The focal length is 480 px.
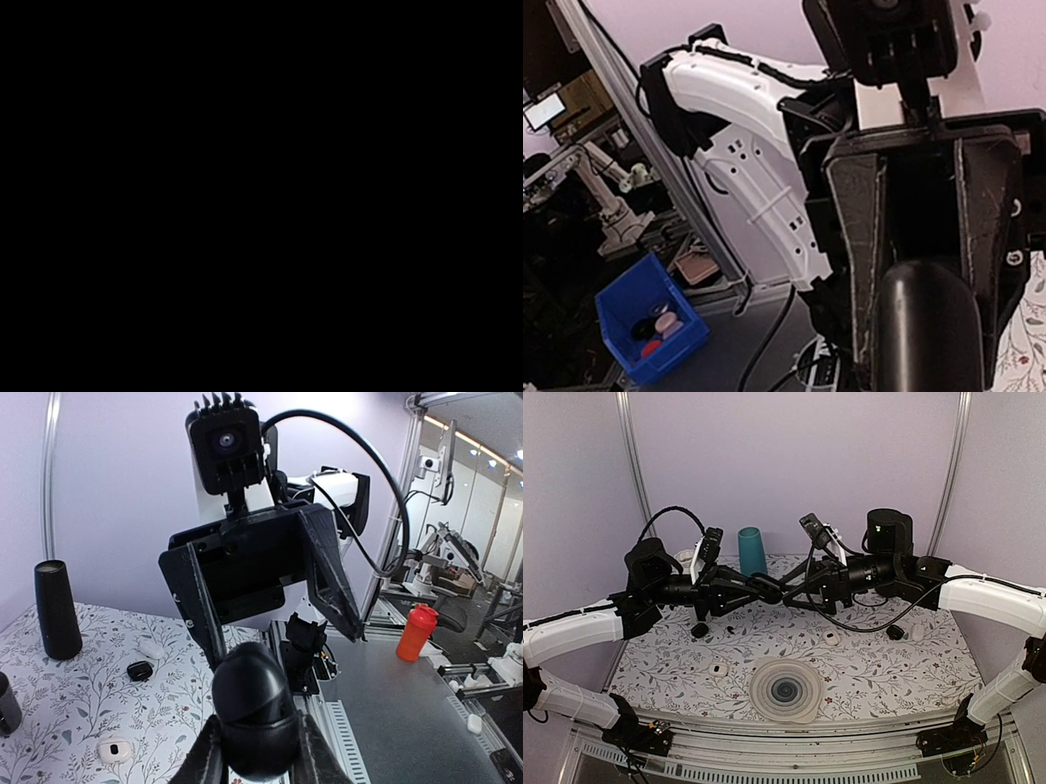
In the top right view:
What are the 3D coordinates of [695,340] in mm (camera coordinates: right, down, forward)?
(-149, 235, 753)

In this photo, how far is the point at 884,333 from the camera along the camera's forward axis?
103mm

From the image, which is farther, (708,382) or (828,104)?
(708,382)

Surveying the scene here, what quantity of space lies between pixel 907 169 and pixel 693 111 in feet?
1.15

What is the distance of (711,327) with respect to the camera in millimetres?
817

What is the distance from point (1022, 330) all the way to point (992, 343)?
456mm

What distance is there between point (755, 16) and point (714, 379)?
528 millimetres

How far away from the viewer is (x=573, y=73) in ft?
2.66

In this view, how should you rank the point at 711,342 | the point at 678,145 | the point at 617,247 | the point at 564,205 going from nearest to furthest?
1. the point at 678,145
2. the point at 711,342
3. the point at 617,247
4. the point at 564,205

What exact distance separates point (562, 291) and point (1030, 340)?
3.65 meters

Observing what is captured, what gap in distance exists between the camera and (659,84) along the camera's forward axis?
0.45 m

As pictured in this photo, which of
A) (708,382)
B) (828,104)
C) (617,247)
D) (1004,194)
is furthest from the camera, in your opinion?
(617,247)

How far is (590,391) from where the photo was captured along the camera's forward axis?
31.00 inches

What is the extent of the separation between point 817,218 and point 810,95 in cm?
15.5

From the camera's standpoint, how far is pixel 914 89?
0.523 ft

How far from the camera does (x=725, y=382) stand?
2.197 feet

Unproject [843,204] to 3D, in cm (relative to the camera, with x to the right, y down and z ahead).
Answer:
(1.9, 0.3, 15.4)

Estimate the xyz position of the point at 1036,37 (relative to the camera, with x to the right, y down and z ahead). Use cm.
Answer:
(32.6, -21.6, 54.9)

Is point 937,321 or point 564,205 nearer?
point 937,321

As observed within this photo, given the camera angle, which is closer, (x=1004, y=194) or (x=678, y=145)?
(x=1004, y=194)

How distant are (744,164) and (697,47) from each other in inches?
5.20

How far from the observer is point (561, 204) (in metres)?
3.69

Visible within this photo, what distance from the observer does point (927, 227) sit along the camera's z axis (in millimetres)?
177
